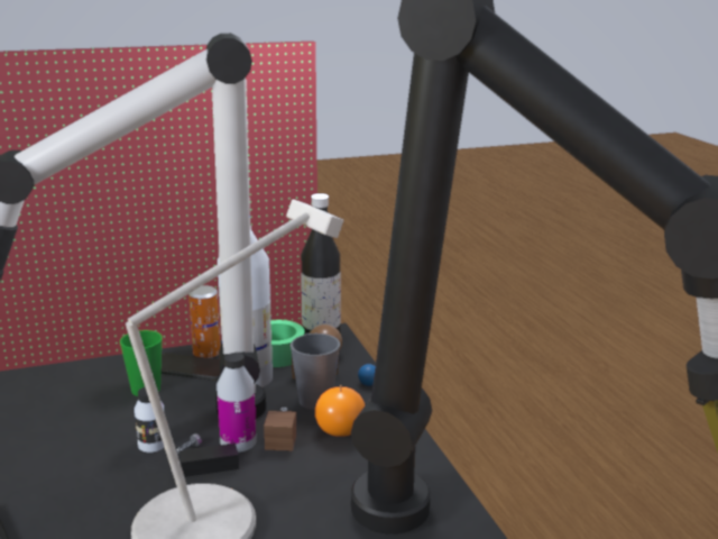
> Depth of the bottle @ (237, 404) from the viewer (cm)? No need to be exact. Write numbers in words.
one hundred twenty-nine centimetres
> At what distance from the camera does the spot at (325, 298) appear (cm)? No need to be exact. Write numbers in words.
one hundred sixty-one centimetres
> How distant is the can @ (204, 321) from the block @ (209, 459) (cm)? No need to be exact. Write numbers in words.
thirty-seven centimetres
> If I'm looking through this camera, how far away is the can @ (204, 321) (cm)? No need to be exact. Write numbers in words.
one hundred fifty-seven centimetres
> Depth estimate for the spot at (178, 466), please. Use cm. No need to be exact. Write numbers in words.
one hundred nine centimetres
